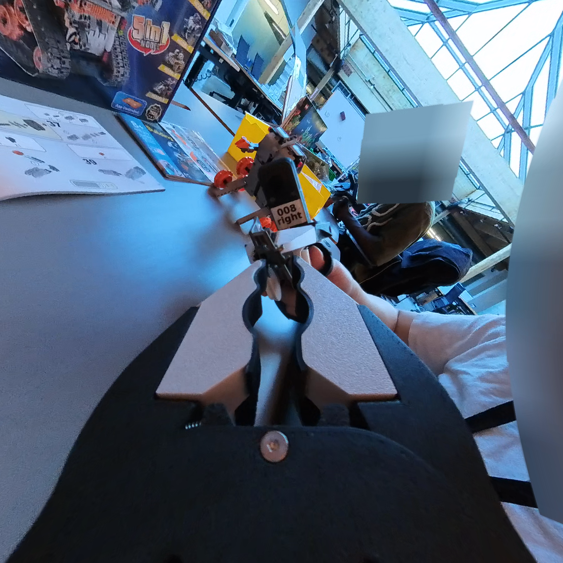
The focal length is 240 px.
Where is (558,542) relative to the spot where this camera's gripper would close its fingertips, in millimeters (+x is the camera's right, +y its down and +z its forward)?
(196, 198, 14)

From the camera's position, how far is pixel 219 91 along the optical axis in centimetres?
434.1

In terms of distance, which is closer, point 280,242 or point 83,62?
point 280,242

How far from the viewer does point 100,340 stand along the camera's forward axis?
16.3 centimetres

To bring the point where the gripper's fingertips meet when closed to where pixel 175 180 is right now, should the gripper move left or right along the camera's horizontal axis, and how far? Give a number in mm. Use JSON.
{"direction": "left", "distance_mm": 159}

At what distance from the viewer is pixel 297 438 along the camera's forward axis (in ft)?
0.168

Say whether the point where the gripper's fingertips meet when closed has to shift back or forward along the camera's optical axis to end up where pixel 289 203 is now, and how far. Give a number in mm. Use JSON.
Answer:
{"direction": "forward", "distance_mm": 140}

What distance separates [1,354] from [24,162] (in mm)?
165

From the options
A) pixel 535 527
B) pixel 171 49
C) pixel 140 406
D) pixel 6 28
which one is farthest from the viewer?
pixel 171 49

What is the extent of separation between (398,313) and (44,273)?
496 millimetres

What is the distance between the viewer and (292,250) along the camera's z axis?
0.180 m

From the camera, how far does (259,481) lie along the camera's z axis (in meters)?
0.045

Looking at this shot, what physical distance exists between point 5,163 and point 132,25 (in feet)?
0.789

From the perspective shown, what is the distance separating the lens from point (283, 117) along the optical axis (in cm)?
119.5

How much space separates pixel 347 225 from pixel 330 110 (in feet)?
10.656

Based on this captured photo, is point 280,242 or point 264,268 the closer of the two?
point 264,268

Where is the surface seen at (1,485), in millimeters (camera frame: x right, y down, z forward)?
(-122, 89, 103)

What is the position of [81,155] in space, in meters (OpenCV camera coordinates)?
(-0.213, -0.134, 0.251)

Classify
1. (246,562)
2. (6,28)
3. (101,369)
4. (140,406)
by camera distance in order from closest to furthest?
(246,562), (140,406), (101,369), (6,28)

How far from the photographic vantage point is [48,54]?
252mm

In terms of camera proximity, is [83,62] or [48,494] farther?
[83,62]

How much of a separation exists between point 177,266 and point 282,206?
0.471 feet

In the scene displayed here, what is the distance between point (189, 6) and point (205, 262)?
341 millimetres

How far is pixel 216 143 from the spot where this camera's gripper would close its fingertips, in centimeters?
58.0

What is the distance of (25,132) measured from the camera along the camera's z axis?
216 mm

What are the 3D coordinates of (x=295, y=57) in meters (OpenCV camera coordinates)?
(0.067, -1.099, 1.160)

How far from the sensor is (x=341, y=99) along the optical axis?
3.379m
